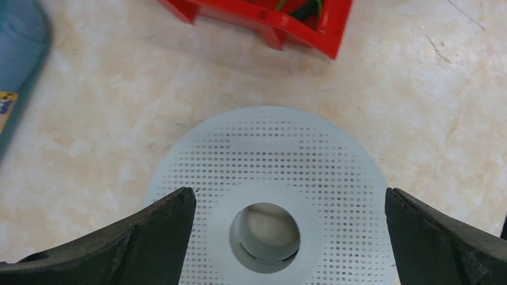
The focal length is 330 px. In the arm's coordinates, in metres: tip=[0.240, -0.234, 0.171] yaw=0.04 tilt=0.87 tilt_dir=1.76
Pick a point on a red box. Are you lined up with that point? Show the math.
Red box: at (275, 29)
Spot straight below the gripper: (310, 179)
Error right in the image ~ -0.027 m
Error up in the image ~ 0.113 m
Image right, in the arm's axes = (cos(yaw), sin(yaw)) = (cos(0.04), sin(0.04)) = (0.999, 0.040)
Image up, in the arm's axes = (-sin(yaw), cos(yaw)) = (-0.040, 0.999)
Move = error right * image right + error up * image up = -0.027 * (0.999, 0.040) + 0.113 * (-0.040, 0.999) = (-0.031, 0.112) m
Target = tip + move = (0.240, -0.234) + (-0.031, 0.112) = (0.209, -0.122) m
Distance to move = sqrt((-0.031)**2 + 0.112**2) = 0.116 m
Lined up (within 0.02 m)? 0.116 >= 0.02, so no
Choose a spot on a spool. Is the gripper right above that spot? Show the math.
Spool: at (289, 271)
Spot straight below the gripper: (310, 179)
Error right in the image ~ -0.016 m
Error up in the image ~ -0.070 m
Image right, in the arm's axes = (cos(yaw), sin(yaw)) = (cos(0.04), sin(0.04)) = (0.999, 0.040)
Image up, in the arm's axes = (-sin(yaw), cos(yaw)) = (-0.040, 0.999)
Move = error right * image right + error up * image up = -0.016 * (0.999, 0.040) + (-0.070) * (-0.040, 0.999) = (-0.013, -0.071) m
Target = tip + move = (0.240, -0.234) + (-0.013, -0.071) = (0.227, -0.305) m
Distance to move = sqrt((-0.013)**2 + (-0.071)**2) = 0.072 m
Lined up (within 0.02 m)? 0.072 >= 0.02, so no
